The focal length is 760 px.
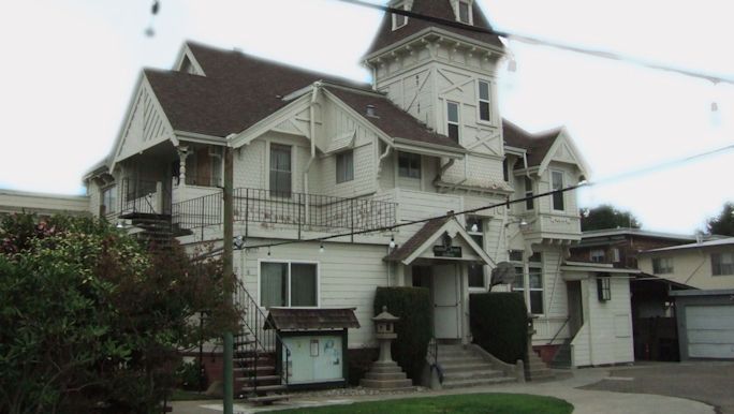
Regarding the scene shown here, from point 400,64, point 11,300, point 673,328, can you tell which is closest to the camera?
point 11,300

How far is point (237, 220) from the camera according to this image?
19984 mm

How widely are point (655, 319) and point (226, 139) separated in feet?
72.4

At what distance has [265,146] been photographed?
2397 centimetres

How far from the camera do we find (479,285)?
25.9m

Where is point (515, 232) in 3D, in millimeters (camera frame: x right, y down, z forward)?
(5755, 976, 29234)

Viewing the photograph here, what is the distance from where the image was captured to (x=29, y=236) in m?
12.4

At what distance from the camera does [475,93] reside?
27906 mm

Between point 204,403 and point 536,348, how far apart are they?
16.1 m

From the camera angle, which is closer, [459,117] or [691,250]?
[459,117]

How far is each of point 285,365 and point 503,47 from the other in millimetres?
15850

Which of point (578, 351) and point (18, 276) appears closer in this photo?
point (18, 276)

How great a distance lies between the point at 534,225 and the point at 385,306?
11.0 meters

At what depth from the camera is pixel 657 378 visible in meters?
23.3

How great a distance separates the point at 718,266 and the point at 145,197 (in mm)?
31059

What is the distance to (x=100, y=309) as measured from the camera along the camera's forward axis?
11.2 meters

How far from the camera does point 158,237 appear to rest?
21.1 metres

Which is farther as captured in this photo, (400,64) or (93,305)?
(400,64)

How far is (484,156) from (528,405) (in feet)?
44.5

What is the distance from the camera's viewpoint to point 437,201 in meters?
24.1

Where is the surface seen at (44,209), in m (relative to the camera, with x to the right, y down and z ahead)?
(-12.65, 0.11, 29.61)

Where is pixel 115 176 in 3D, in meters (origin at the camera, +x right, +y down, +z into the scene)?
(-9.12, -1.11, 27.38)

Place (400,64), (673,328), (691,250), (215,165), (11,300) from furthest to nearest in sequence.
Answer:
(691,250) → (673,328) → (400,64) → (215,165) → (11,300)
